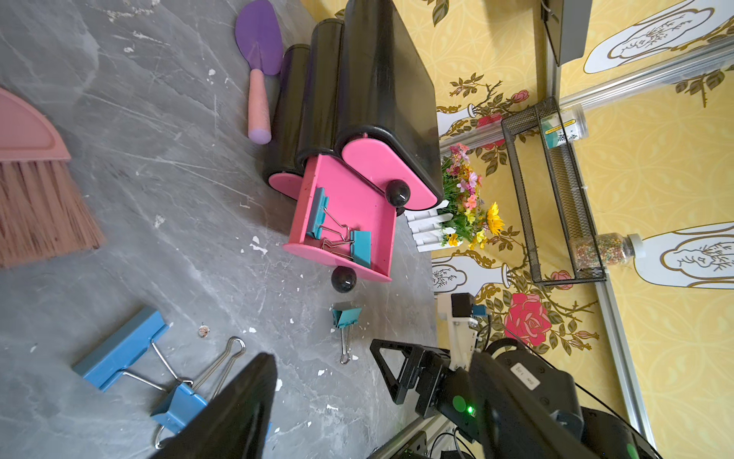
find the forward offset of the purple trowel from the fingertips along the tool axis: Approximately 35.7 cm.
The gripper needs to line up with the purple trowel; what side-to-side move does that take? Looks like 15.1 cm to the left.
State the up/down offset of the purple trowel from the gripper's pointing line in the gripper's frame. Target offset 14.0 cm up.
